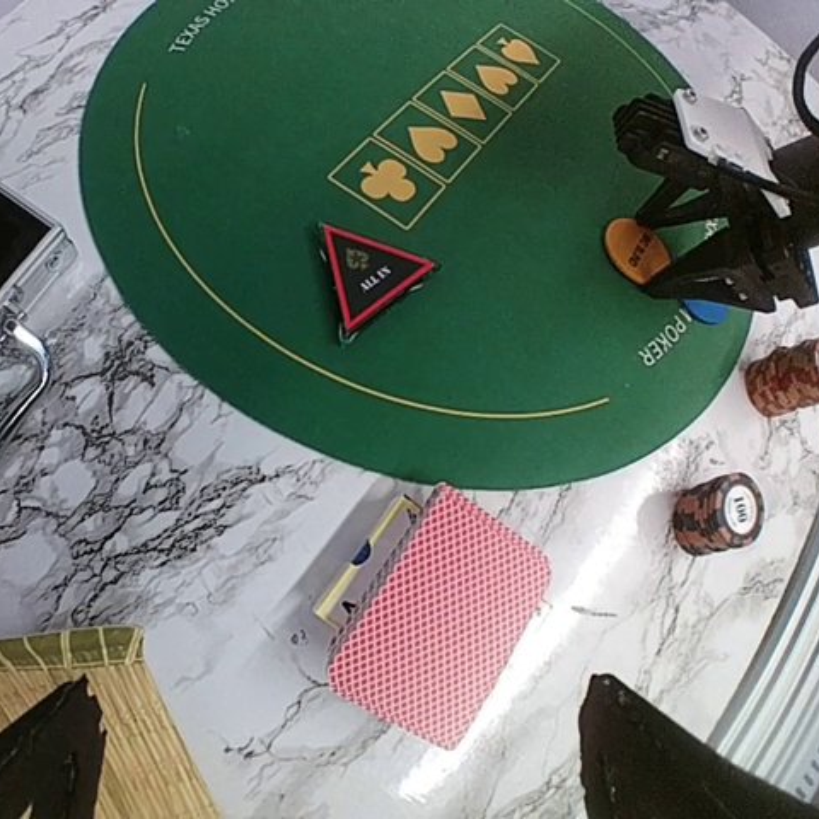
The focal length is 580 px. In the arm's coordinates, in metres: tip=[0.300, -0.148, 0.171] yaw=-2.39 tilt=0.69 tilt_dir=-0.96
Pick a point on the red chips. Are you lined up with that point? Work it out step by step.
Red chips: at (797, 376)
Spot straight below the gripper: (300, 626)
Offset right in the picture ≈ 0.291 m
Offset up in the picture ≈ 0.115 m
Picture right, in the arm's axes = (cos(yaw), sin(yaw)) = (cos(-2.39), sin(-2.39)) = (-0.731, -0.683)
Picture up, in the arm's axes = (-sin(yaw), cos(yaw)) = (0.683, -0.731)
Move = offset right × picture right + offset up × picture up = 0.291 × (-0.731, -0.683) + 0.115 × (0.683, -0.731) = (-0.134, -0.283) m
Goal = tip + move = (0.300, -0.148) + (-0.134, -0.283) = (0.166, -0.431) m
Distance to move = √((-0.134)² + (-0.283)²) = 0.313 m
Lined up (within 0.02 m)? 0.313 ≥ 0.02, so no
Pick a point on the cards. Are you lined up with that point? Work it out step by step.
Cards: at (442, 615)
Spot straight below the gripper: (300, 626)
Offset right in the picture ≈ 0.057 m
Offset up in the picture ≈ 0.005 m
Picture right, in the arm's axes = (cos(yaw), sin(yaw)) = (cos(-2.39), sin(-2.39)) = (-0.731, -0.683)
Picture up, in the arm's axes = (-sin(yaw), cos(yaw)) = (0.683, -0.731)
Move = offset right × picture right + offset up × picture up = 0.057 × (-0.731, -0.683) + 0.005 × (0.683, -0.731) = (-0.038, -0.043) m
Goal = tip + move = (0.300, -0.148) + (-0.038, -0.043) = (0.262, -0.191) m
Distance to move = √((-0.038)² + (-0.043)²) = 0.057 m
Lined up (within 0.02 m)? 0.057 ≥ 0.02, so no
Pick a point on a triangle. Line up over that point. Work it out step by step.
Triangle: at (371, 273)
Spot straight below the gripper: (300, 626)
Offset right in the picture ≈ 0.037 m
Offset up in the picture ≈ 0.170 m
Picture right, in the arm's axes = (cos(yaw), sin(yaw)) = (cos(-2.39), sin(-2.39)) = (-0.731, -0.683)
Picture up, in the arm's axes = (-sin(yaw), cos(yaw)) = (0.683, -0.731)
Move = offset right × picture right + offset up × picture up = 0.037 × (-0.731, -0.683) + 0.170 × (0.683, -0.731) = (0.089, -0.150) m
Goal = tip + move = (0.300, -0.148) + (0.089, -0.150) = (0.389, -0.298) m
Distance to move = √(0.089² + (-0.150)²) = 0.174 m
Lined up before moving (within 0.02 m)? 0.174 ≥ 0.02, so no
